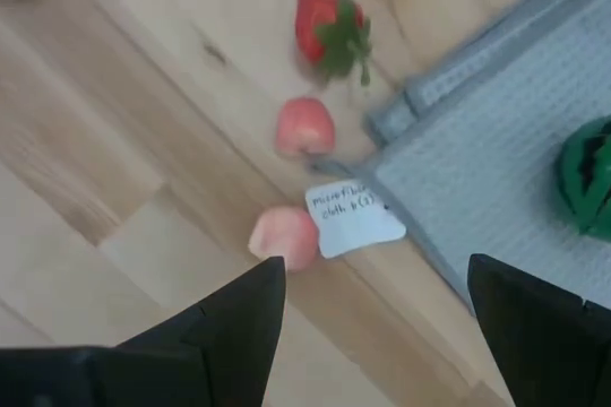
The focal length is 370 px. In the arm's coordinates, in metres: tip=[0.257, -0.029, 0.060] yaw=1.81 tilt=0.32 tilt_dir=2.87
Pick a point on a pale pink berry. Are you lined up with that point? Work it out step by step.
Pale pink berry: at (285, 235)
Where the gripper would land: (339, 228)
Error right in the image ≈ -0.026 m
Error up in the image ≈ -0.003 m
Image right, in the arm's axes = (cos(yaw), sin(yaw)) = (cos(1.81), sin(1.81)) = (-0.237, 0.972)
Image up, in the arm's axes = (-sin(yaw), cos(yaw)) = (-0.972, -0.237)
Move = error right · image right + error up · image up = -0.026 · (-0.237, 0.972) + (-0.003) · (-0.972, -0.237) = (0.009, -0.025) m
Goal = tip + move = (0.257, -0.029) + (0.009, -0.025) = (0.266, -0.054) m
Distance to move = √(0.009² + (-0.025)²) = 0.027 m
Lined up (within 0.02 m)? 0.027 ≥ 0.02, so no
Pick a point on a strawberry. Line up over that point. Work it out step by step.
Strawberry: at (333, 23)
Where the gripper would land: (339, 228)
Error right in the image ≈ -0.005 m
Error up in the image ≈ 0.094 m
Image right, in the arm's axes = (cos(yaw), sin(yaw)) = (cos(1.81), sin(1.81)) = (-0.237, 0.972)
Image up, in the arm's axes = (-sin(yaw), cos(yaw)) = (-0.972, -0.237)
Move = error right · image right + error up · image up = -0.005 · (-0.237, 0.972) + 0.094 · (-0.972, -0.237) = (-0.090, -0.027) m
Goal = tip + move = (0.257, -0.029) + (-0.090, -0.027) = (0.167, -0.056) m
Distance to move = √((-0.090)² + (-0.027)²) = 0.094 m
Lined up before the move (within 0.02 m)? 0.094 ≥ 0.02, so no
